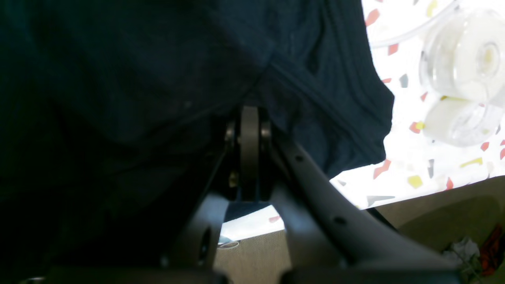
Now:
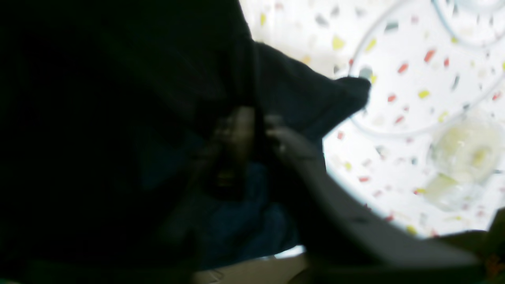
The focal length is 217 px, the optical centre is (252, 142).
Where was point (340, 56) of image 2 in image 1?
out of view
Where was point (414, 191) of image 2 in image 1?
[414, 129]
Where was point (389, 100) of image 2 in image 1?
out of view
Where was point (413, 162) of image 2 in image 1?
[404, 84]
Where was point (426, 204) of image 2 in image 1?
[431, 145]
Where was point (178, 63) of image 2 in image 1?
out of view
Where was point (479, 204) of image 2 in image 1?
[502, 137]
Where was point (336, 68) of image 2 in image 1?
out of view
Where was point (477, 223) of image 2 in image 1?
[503, 164]
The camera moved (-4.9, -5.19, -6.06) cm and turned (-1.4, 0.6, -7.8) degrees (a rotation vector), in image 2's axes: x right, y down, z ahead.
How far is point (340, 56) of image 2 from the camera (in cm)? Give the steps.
Same point in image 1: out of view, so can't triangulate
Depth ~ 17.0 cm
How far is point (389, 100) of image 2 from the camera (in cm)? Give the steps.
Same point in image 1: out of view, so can't triangulate
Depth ~ 19.0 cm
